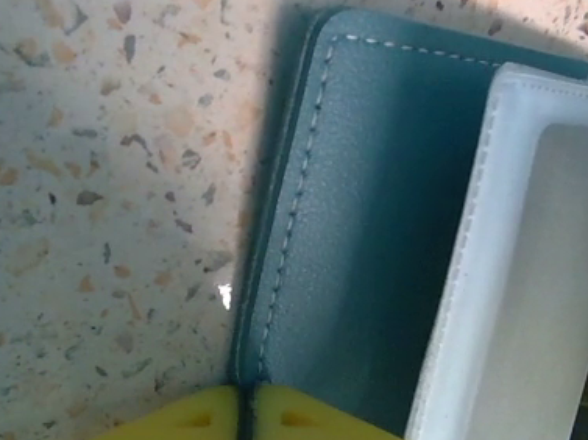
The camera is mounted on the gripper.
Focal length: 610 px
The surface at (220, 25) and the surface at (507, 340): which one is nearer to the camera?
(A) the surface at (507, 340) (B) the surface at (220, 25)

(B) the surface at (220, 25)

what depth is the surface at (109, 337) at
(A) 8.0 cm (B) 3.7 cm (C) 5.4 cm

(A) 8.0 cm

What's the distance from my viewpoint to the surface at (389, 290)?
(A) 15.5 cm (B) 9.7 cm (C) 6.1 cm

(B) 9.7 cm

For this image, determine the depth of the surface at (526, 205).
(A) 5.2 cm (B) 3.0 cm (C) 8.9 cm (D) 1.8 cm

(C) 8.9 cm

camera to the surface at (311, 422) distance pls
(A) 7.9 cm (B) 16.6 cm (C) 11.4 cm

(A) 7.9 cm

